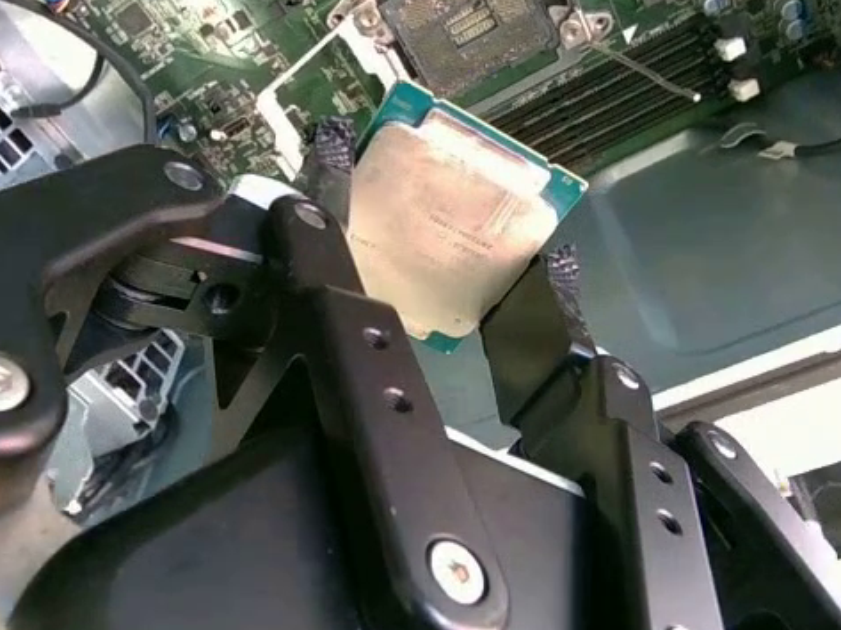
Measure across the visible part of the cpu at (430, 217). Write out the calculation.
Real size ≈ 4.2 cm
Edge pixels: (353, 171), (522, 272)
Apparent size = √((522 - 353)² + (272 - 171)²) = 197 px
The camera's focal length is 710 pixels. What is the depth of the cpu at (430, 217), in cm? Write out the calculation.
Depth = focal length · real size / apparent size = 710 · 4.2 / 197 = 15.1 cm
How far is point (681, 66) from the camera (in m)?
0.298
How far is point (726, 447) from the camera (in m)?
0.114
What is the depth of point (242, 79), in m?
0.310
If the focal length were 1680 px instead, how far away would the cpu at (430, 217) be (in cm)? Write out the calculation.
Depth = focal length · real size / apparent size = 1680 · 4.2 / 197 = 35.8 cm
